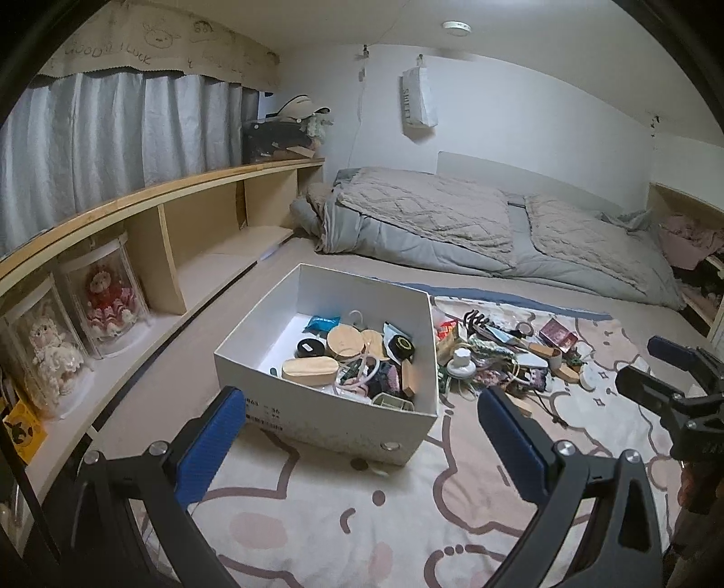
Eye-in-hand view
Relative to the camera, point (502, 426) sits at a depth of 0.084 m.
Point (254, 299) is at a depth of 0.659 m.
Seen from the camera, point (330, 491) lies at a depth of 0.279 m.
Behind point (331, 478), at a greater camera distance, sits point (378, 272), by 0.577 m.
Point (261, 258) lies at roughly 0.858 m from the camera.
Seen from the camera, point (349, 357) lies at a depth of 0.467 m.
Point (330, 491) and point (349, 357) are 0.232 m apart.
